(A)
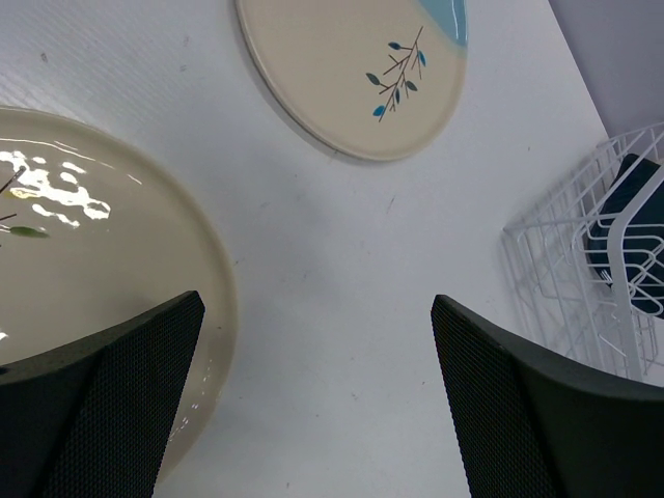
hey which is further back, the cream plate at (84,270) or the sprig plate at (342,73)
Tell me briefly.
Looks like the sprig plate.
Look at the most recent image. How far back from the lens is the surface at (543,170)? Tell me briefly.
Looks like 438 millimetres.
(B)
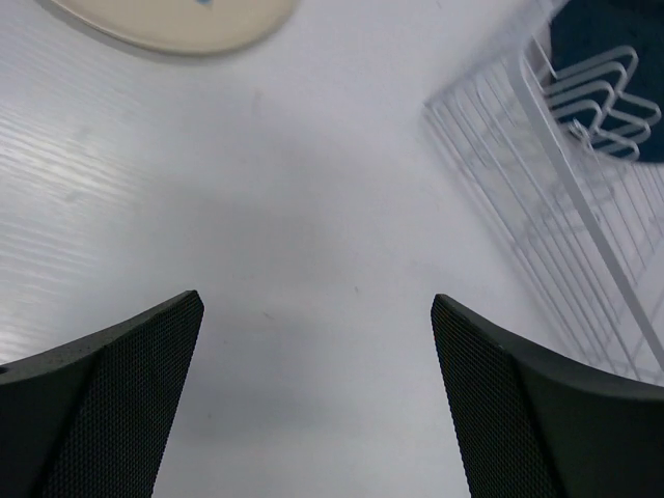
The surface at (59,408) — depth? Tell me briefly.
Depth: 74 millimetres.
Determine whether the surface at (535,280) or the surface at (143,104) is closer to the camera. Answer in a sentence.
The surface at (143,104) is closer.
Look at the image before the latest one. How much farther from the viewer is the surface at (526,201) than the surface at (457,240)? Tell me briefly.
Close to 59 millimetres.
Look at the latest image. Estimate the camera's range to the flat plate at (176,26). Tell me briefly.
About 253 millimetres from the camera.
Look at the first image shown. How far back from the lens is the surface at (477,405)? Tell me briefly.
103 millimetres.
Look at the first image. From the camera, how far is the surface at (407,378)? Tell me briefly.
Roughly 340 millimetres from the viewpoint.
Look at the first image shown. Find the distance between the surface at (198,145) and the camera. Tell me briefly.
Estimated at 231 millimetres.
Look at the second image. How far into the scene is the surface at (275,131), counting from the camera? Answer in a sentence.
It's roughly 291 millimetres from the lens.
